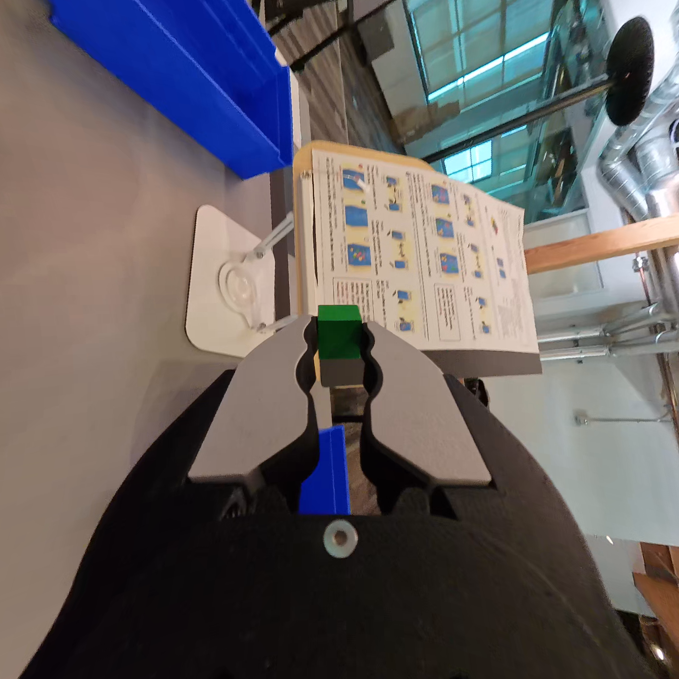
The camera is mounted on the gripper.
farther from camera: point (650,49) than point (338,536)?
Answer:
yes
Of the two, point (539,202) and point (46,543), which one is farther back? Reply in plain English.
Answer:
I'd go with point (539,202).
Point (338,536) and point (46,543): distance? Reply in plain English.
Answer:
~0.33 m
